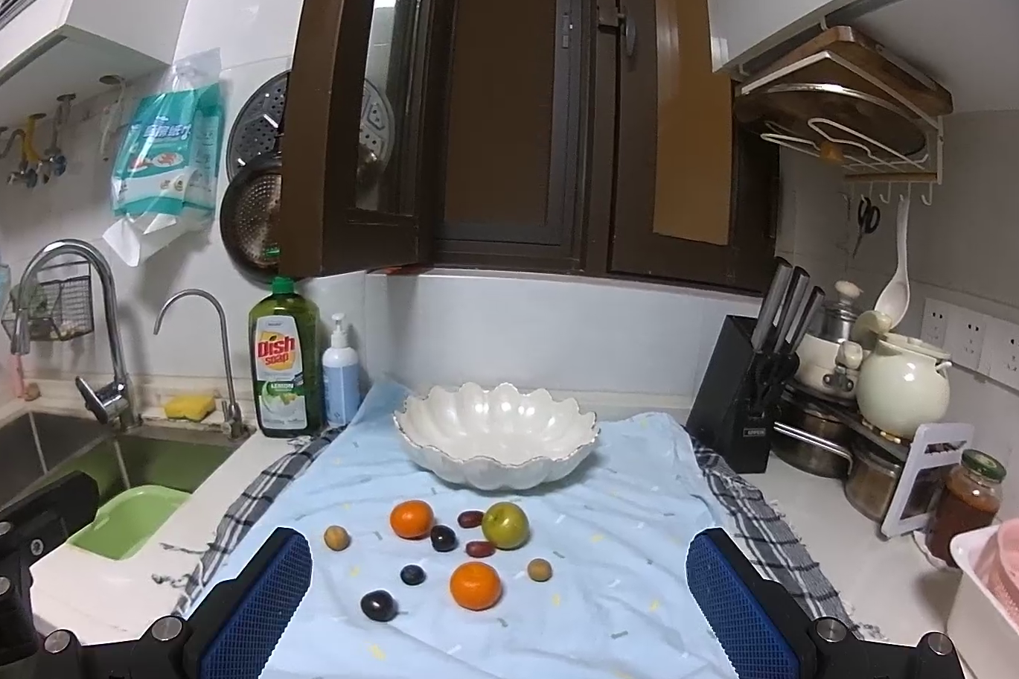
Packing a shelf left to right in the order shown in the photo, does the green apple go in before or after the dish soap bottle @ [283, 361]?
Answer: after
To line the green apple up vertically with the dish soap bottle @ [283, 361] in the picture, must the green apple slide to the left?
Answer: yes
